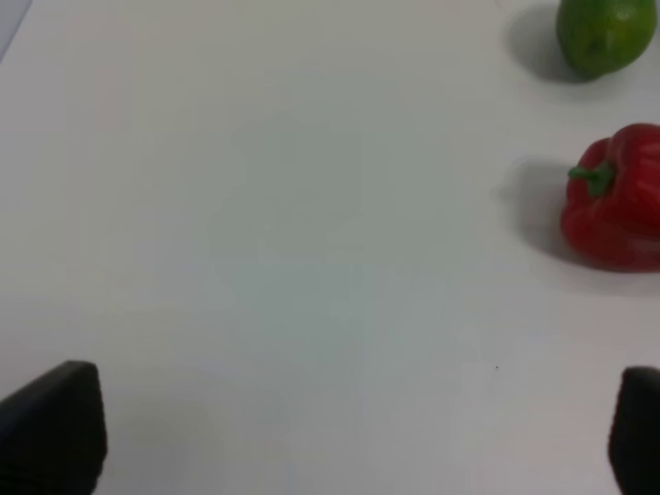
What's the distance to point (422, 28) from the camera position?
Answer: Roughly 0.523 meters.
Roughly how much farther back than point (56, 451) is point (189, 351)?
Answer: Roughly 0.276 meters.
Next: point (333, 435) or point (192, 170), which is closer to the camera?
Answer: Point (333, 435).
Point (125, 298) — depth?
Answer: Roughly 0.400 meters.
